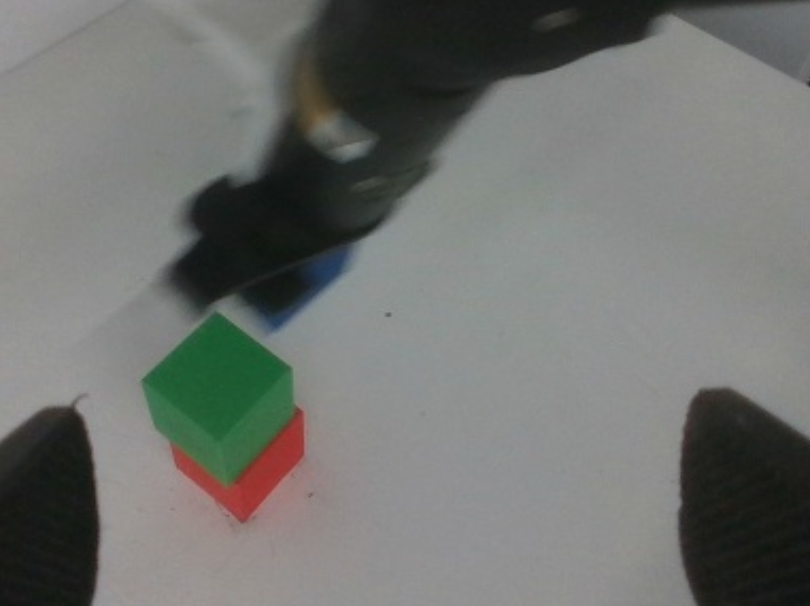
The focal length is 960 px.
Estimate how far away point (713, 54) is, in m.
0.729
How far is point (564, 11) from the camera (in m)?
0.205
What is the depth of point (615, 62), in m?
0.724
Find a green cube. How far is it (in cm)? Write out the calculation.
Location: (220, 385)
Endpoints: (173, 352), (271, 441)
Apparent size = √((271 - 173)² + (441 - 352)²) = 132 px
Real size ≈ 6.6 cm
Distance = focal length × real size / apparent size = 960 × 6.6 / 132 = 48.0 cm
